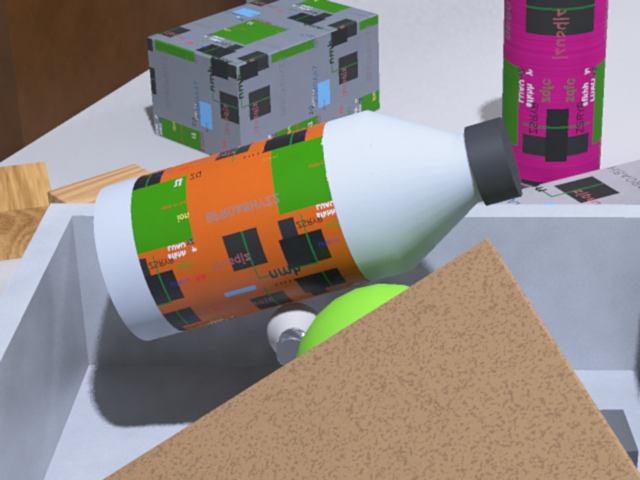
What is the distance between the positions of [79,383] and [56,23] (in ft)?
5.475

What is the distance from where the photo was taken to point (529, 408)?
37.5 cm

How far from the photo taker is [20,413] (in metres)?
0.576

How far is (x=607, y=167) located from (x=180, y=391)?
0.311 m

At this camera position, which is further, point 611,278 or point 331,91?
point 331,91

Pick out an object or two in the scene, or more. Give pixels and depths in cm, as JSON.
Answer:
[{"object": "bulb", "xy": [289, 329], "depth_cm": 57.8}, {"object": "box", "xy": [263, 72], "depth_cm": 86.8}]

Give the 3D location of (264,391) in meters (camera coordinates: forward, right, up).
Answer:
(0.421, -0.015, -0.040)

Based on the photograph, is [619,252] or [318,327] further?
[619,252]

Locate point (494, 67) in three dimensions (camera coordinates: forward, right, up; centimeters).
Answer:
(100.8, 11.1, 11.0)

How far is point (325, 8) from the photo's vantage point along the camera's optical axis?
0.934 metres

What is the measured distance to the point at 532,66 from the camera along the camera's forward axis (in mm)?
804

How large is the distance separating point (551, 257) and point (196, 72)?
0.300 meters

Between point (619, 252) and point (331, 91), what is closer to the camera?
point (619, 252)

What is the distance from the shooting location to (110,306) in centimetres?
67.2

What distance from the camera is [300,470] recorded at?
397 mm

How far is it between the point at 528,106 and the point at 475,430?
456 millimetres

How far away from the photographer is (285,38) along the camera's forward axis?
889 mm

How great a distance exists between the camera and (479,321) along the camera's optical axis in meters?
0.401
